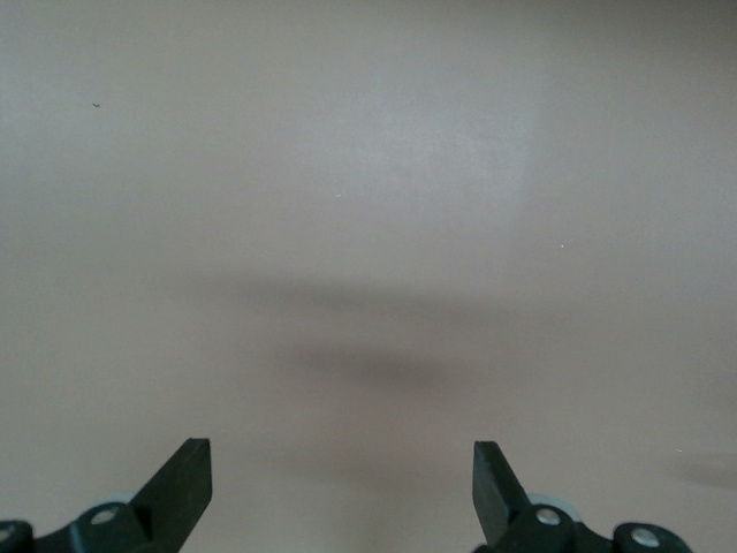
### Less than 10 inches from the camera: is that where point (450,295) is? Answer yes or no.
no

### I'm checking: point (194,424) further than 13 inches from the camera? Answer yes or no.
yes

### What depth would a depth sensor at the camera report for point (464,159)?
20.3 inches

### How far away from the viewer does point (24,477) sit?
24.1 inches

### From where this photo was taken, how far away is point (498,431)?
22.4 inches

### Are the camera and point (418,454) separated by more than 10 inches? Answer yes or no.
yes

